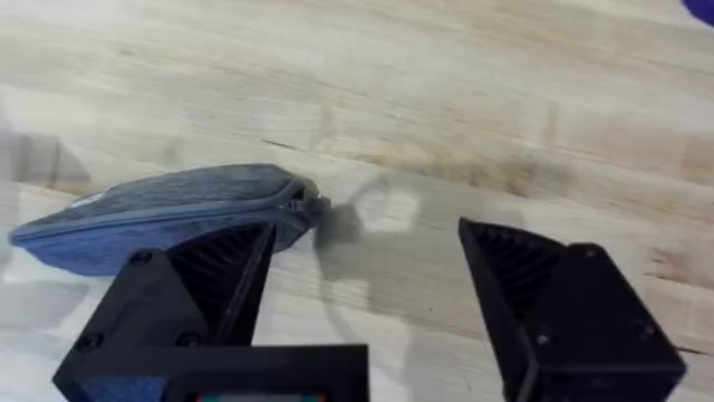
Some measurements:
Say the depth of point [268, 173]. (in cm) Reply in plain English.
Answer: I'd say 36.3 cm.
Given 17 cm, is point [333, 149] nearer the camera than that? (yes/no)
Answer: No
depth from camera for point [51, 77]
(in cm) Reply in plain English.
Answer: I'd estimate 39.7 cm.
Let me know the depth of point [320, 166]. (in cm) Reply in plain English.
Answer: It's 38.5 cm away.
depth from camera for point [683, 242]
(in cm) Reply in plain English.
Answer: I'd estimate 36.8 cm.
Estimate how far from the lens point [113, 94] is. (in cm) Reply in plain English.
Answer: It's 39.5 cm away.
